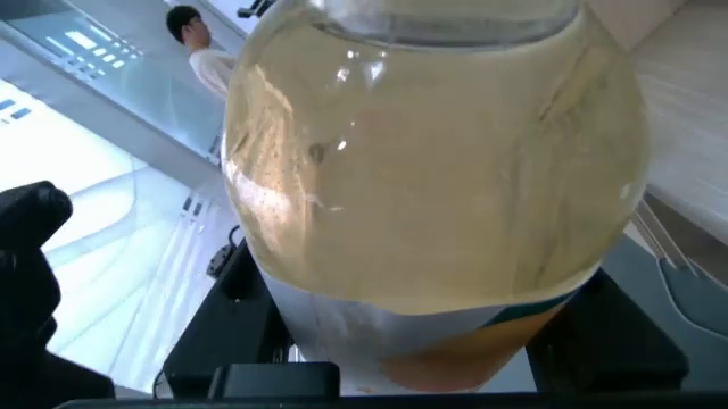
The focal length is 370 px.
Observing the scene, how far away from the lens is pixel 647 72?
1.995ft

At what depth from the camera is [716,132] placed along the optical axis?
0.478 metres

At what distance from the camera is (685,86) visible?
21.40 inches

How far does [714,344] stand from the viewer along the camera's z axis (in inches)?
33.10

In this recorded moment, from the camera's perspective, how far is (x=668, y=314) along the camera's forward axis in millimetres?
938

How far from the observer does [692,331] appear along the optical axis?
0.884 metres

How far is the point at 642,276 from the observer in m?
1.030

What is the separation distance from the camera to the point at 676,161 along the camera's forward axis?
1.624ft
